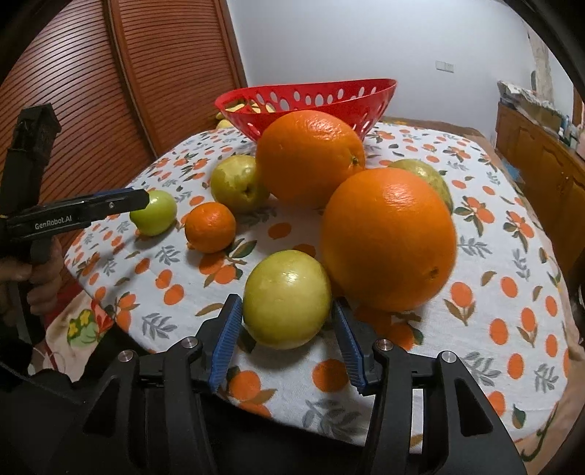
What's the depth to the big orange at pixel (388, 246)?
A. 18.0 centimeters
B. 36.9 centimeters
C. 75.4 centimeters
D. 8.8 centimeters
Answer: D
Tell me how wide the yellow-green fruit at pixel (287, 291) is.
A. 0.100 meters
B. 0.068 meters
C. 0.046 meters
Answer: C
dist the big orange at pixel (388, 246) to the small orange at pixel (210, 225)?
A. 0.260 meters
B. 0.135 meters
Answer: B
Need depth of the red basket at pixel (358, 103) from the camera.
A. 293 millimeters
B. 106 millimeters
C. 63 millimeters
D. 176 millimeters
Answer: D
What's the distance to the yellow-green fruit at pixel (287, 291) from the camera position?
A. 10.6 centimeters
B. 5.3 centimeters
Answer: A
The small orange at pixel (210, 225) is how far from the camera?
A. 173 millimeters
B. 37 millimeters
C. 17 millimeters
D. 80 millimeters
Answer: A
